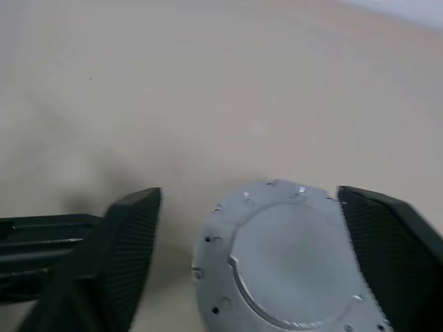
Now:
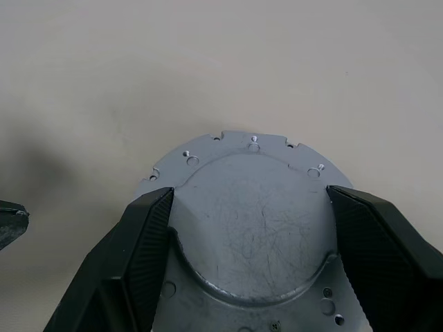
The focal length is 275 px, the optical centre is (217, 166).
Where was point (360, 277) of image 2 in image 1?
on the gripper
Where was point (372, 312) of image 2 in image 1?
on the gripper
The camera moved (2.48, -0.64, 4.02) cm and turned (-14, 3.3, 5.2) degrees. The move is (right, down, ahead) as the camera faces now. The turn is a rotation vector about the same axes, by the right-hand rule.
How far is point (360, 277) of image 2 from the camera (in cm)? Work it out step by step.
Match in image 1: it moves with the camera, so can't triangulate
Depth ≈ 7.5 cm
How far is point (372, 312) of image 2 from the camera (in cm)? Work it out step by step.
Match in image 1: it moves with the camera, so can't triangulate
Depth ≈ 7.0 cm
